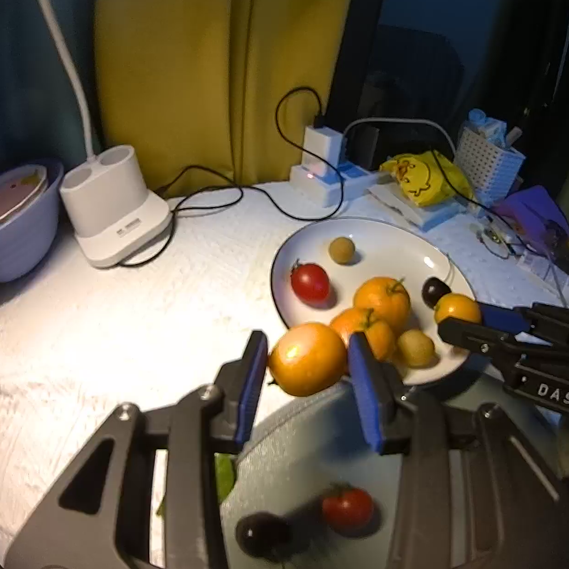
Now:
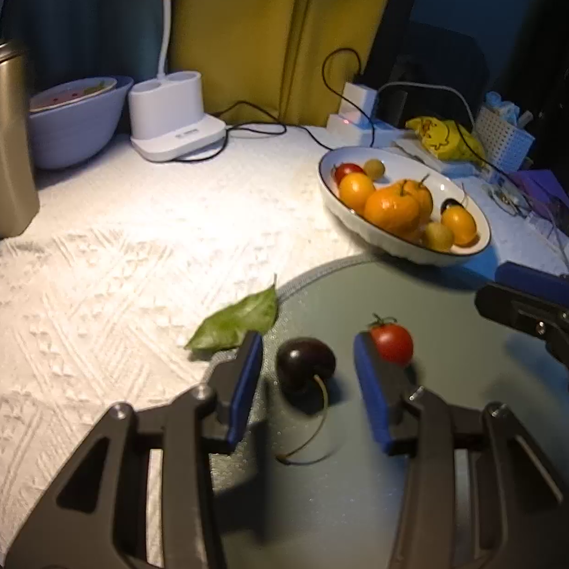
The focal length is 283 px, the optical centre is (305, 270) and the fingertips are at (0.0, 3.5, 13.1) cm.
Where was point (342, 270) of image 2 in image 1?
[303, 413]
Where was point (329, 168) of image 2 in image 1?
[285, 271]
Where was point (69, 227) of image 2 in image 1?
[29, 369]
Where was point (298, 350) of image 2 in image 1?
[253, 533]
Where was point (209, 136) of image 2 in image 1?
[152, 229]
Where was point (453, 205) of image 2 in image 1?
[438, 288]
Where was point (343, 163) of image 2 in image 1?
[301, 264]
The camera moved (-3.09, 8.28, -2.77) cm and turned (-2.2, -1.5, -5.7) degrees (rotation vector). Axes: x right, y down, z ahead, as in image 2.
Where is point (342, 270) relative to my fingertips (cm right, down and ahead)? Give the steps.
Same point in image 1: (303, 413)
Lens distortion: too large to triangulate
Estimated depth ≈ 19.3 cm
Right of the camera = (x - centre x) * depth / focal length = (342 - 305) * 19.3 / 283 = 2.5 cm
Down from the camera = (y - centre y) * depth / focal length = (270 - 270) * 19.3 / 283 = 0.0 cm
From the fingertips = (right, down, depth) - fingertips = (2.5, 0.0, 19.3) - (0.0, 3.5, 13.1) = (2.5, -3.5, 6.2) cm
Between the fingers? no
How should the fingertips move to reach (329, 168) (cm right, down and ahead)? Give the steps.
Same point in image 1: (285, 271)
Lens distortion: small
With the camera's turn undone = (285, 271) rotated by (2.2, 1.5, 5.7) degrees = (293, 259)
Disparity in y = 259 - 168 = 91 px
Pixels from centre = 259 - 270 = -11 px
Depth = (focal length * move down - pixels from centre * move ahead) / disparity = (283 * 8.28 - (-11) * (-2.77)) / 91 = (2343.24 - 30.47) / 91 = 2312.77 / 91 = 25.4 cm
Right of the camera ≈ 2.3 cm
Down from the camera ≈ -9.6 cm
From the fingertips = (right, down, depth) - fingertips = (2.3, -9.6, 25.4) - (0.0, 3.5, 13.1) = (2.3, -13.1, 12.3) cm
Between the fingers? no
